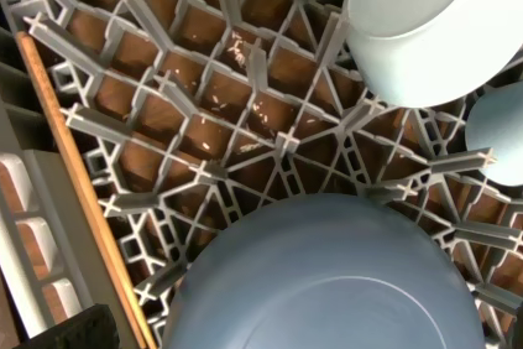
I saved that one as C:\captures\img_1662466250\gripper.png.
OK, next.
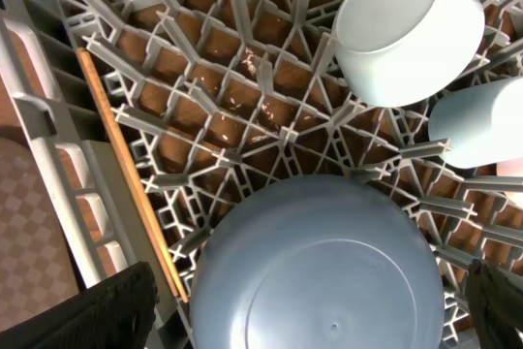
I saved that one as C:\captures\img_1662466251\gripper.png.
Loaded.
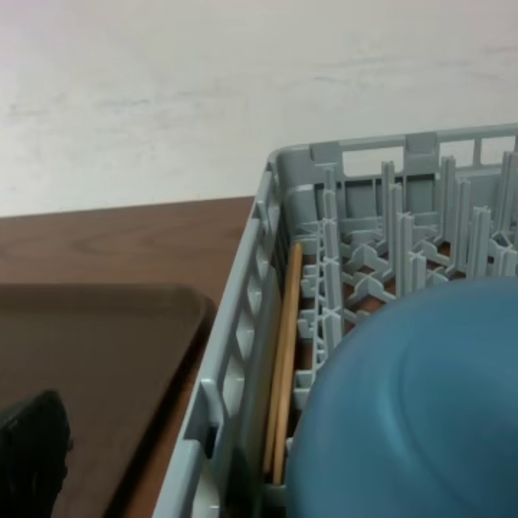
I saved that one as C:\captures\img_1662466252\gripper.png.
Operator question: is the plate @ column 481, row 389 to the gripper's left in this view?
No.

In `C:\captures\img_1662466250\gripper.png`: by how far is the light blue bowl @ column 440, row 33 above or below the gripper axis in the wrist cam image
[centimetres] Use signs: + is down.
-5.9

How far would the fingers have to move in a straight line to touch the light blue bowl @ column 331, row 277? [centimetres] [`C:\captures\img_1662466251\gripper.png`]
11.8

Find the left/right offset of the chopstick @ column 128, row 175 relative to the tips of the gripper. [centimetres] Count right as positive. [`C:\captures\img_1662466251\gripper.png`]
-15.9

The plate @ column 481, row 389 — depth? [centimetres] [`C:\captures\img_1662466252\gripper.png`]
16.1

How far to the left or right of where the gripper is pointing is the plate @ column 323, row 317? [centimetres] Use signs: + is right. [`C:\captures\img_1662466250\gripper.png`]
0.8

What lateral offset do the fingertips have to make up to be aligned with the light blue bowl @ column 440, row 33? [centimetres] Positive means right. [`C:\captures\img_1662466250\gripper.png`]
7.2

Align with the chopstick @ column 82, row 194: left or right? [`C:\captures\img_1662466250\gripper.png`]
left

